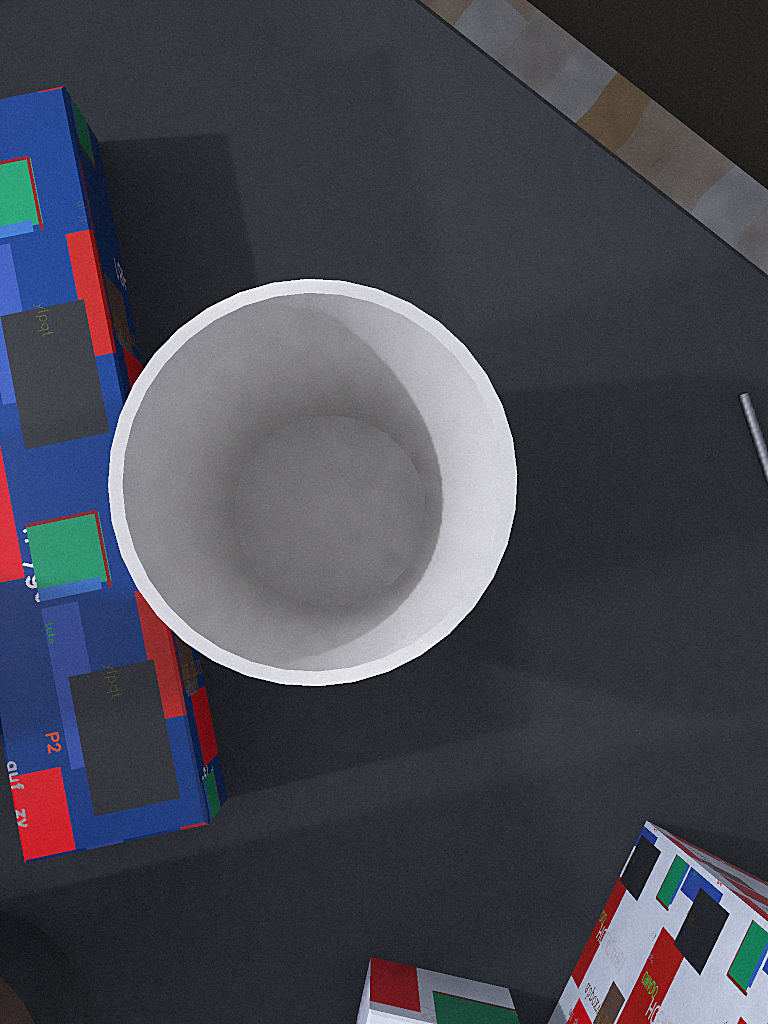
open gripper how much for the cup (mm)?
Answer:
approximately 85 millimeters
